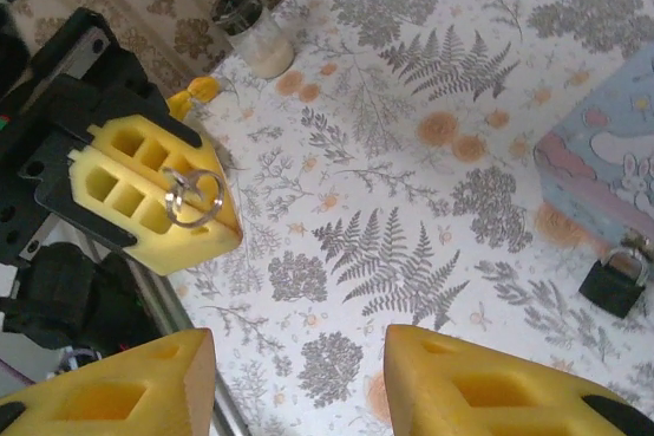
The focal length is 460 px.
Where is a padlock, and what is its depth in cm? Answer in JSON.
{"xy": [614, 291], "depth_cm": 30.7}
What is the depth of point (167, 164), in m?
0.17
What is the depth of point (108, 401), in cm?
7.2
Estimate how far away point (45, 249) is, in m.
0.44
